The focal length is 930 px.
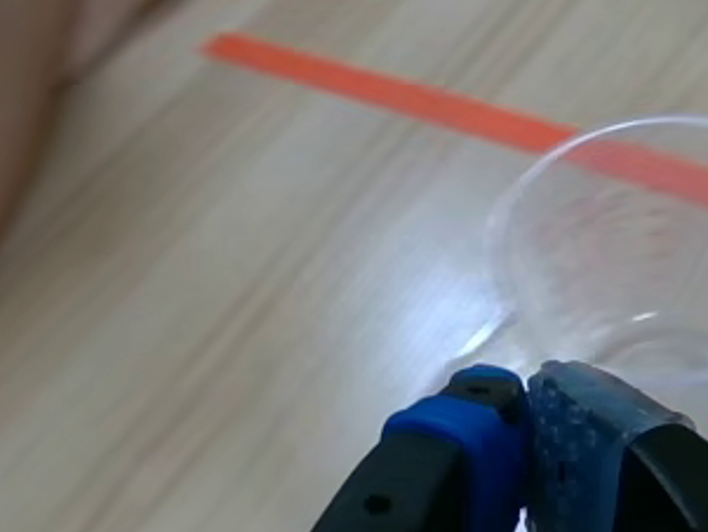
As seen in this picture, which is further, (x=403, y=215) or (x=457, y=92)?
(x=457, y=92)

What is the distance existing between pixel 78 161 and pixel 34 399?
0.143 meters

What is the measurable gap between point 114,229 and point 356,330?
14.3 centimetres

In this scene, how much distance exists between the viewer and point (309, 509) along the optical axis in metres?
0.322

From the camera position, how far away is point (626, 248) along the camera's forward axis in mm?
355

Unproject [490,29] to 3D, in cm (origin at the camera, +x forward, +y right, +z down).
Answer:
(46.7, 6.8, -11.6)

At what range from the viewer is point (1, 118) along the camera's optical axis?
45.2 cm

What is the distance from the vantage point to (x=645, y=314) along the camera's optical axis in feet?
1.092

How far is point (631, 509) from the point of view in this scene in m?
0.079

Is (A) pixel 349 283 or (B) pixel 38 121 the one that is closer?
(A) pixel 349 283

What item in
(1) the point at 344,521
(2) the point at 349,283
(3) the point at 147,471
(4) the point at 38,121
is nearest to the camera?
(1) the point at 344,521

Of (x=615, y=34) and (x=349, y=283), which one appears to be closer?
(x=349, y=283)

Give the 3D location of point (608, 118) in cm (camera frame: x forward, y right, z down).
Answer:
(40.4, 11.1, -6.4)

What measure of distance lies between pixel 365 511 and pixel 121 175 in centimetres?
41.6

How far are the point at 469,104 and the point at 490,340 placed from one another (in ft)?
0.446

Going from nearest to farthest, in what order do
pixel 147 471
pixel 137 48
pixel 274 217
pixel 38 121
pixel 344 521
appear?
pixel 344 521, pixel 147 471, pixel 274 217, pixel 38 121, pixel 137 48

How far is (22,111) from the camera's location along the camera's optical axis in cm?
46.9

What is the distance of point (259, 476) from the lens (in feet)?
1.104

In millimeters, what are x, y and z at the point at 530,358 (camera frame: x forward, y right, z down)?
(335, 65, 34)

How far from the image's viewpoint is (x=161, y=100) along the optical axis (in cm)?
50.3

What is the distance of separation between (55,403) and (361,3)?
0.263 m

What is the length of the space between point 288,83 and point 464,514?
0.414 metres

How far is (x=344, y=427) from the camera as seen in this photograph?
0.340 meters
